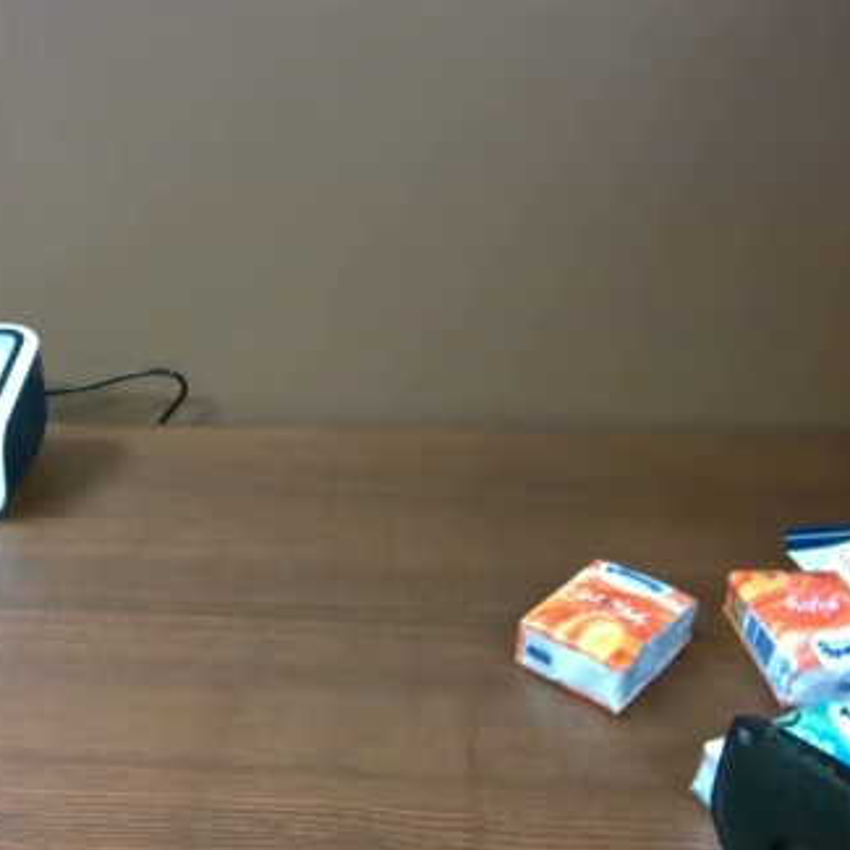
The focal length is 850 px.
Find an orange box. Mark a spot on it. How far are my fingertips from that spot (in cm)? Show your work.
Where the fingertips would meet: at (306, 754), depth ≈ 9.5 cm
Orange box: at (608, 634), depth ≈ 36.6 cm
Ahead = object depth − fingertip depth = 36.6 − 9.5 = 27.1 cm
Right of the fingertips ≈ 13.0 cm
Down from the fingertips ≈ 4.8 cm
Total distance = √(ahead² + right² + down²) = √(27.1² + 13.0² + 4.8²) = 30.4 cm
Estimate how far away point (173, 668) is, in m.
0.391
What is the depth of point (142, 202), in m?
0.583
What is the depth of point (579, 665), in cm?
36.6
